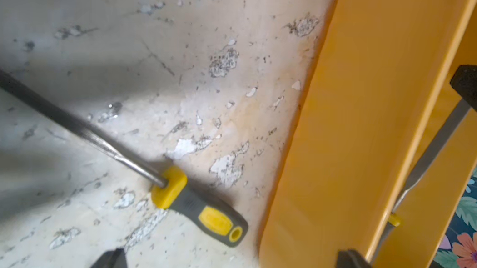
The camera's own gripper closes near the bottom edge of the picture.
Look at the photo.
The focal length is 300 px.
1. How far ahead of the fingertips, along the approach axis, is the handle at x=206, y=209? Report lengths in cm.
The handle at x=206, y=209: 4 centimetres.
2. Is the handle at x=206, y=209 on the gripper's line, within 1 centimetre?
no
